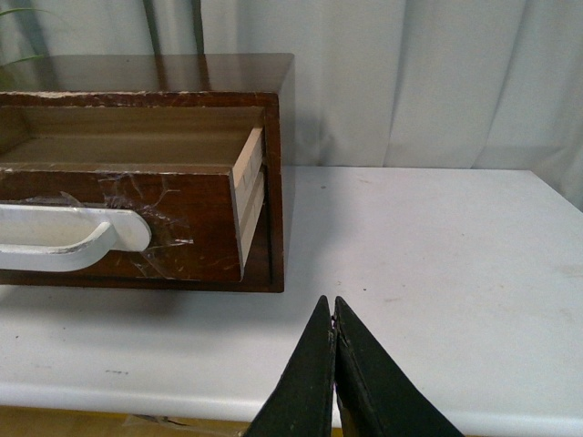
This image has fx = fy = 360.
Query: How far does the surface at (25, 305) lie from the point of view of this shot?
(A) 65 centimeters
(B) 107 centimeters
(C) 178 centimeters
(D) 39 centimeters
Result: (D) 39 centimeters
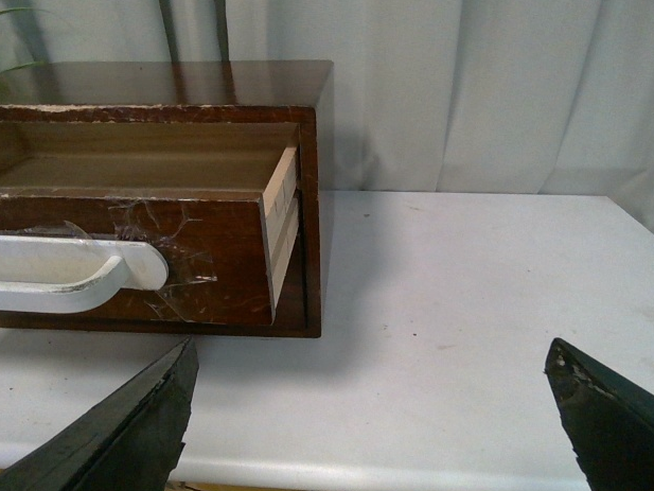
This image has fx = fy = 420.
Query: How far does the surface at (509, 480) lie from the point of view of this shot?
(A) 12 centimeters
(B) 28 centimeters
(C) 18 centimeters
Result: (B) 28 centimeters
